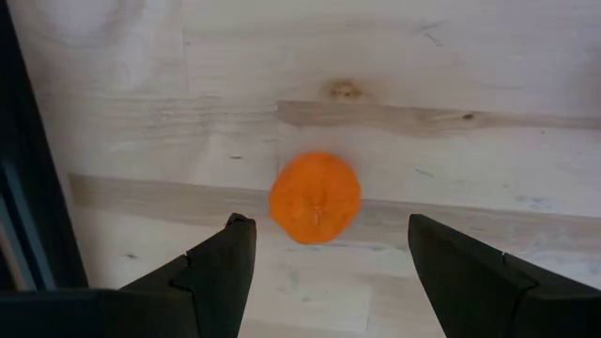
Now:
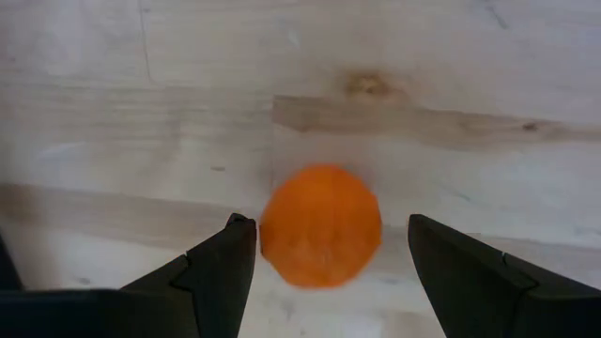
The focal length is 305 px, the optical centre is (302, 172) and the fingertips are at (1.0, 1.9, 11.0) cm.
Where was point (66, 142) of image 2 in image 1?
[124, 141]
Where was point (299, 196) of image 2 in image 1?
[297, 177]
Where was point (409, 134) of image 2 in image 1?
[379, 126]
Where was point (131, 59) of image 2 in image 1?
[176, 78]
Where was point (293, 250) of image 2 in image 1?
[293, 223]
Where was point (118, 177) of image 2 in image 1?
[162, 167]
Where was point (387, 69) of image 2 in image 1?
[358, 77]
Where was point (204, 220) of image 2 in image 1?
[224, 200]
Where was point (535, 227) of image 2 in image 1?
[486, 197]
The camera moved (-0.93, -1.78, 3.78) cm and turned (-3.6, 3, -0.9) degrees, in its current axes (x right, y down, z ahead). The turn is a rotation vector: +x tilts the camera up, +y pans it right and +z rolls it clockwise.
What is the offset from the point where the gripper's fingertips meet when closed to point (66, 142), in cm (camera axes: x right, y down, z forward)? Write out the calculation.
In image 1: (124, 141)
Lens distortion: small
With the camera's turn undone = (124, 141) rotated by (3.6, -3, 0.9) degrees = (101, 117)
Parallax in x = 101 − 66 = 35 px
Pixels from centre = 101 − 302 = -201 px
Depth = (focal length × move right − pixels from centre × move ahead) ÷ parallax = (305 × (-0.93) − (-201) × 3.78) ÷ 35 = (-283.65 − (-759.78)) ÷ 35 = 476.13 ÷ 35 = 13.6 cm
Right of the camera ≈ -10.7 cm
Down from the camera ≈ -1.4 cm
Offset = (right, down, depth) − fingertips = (-10.7, -1.4, 13.6) − (1.0, 1.9, 11.0) = (-11.7, -3.3, 2.6) cm
Would the fingertips close on that exact spot? no
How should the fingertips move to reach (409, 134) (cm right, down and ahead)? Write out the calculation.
In image 1: (379, 126)
Lens distortion: small
With the camera's turn undone = (379, 126) rotated by (3.6, -3, 0.9) degrees = (364, 108)
Parallax in x = 364 − 409 = -45 px
Pixels from centre = 364 − 302 = 62 px
Depth = (focal length × move right − pixels from centre × move ahead) ÷ parallax = (305 × (-0.93) − 62 × 3.78) ÷ (-45) = (-283.65 − 234.36) ÷ (-45) = -518.01 ÷ (-45) = 11.5 cm
Right of the camera = (x − centre x) × depth ÷ focal length = (409 − 302) × 11.5 ÷ 305 = 4.0 cm
Down from the camera = (y − centre y) × depth ÷ focal length = (134 − 172) × 11.5 ÷ 305 = -1.4 cm
Offset = (right, down, depth) − fingertips = (4.0, -1.4, 11.5) − (1.0, 1.9, 11.0) = (3.0, -3.3, 0.5) cm
Would the fingertips close on that exact spot? no
